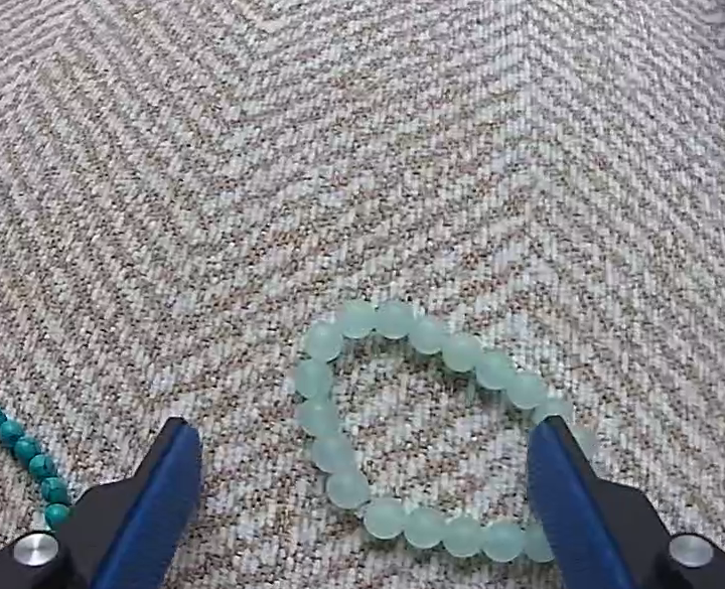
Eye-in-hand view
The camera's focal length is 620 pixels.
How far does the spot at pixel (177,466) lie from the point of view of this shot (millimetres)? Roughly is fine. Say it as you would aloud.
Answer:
One hundred two millimetres
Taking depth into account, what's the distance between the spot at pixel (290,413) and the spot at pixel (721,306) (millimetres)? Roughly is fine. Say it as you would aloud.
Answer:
One hundred eleven millimetres
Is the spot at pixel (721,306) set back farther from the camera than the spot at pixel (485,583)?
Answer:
Yes
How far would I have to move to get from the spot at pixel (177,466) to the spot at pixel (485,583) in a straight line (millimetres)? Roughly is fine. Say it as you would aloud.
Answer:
Sixty-six millimetres
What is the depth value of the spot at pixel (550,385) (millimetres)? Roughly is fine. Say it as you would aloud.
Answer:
One hundred thirty-three millimetres
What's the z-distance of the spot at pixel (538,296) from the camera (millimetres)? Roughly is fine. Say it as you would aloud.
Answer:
One hundred forty-two millimetres
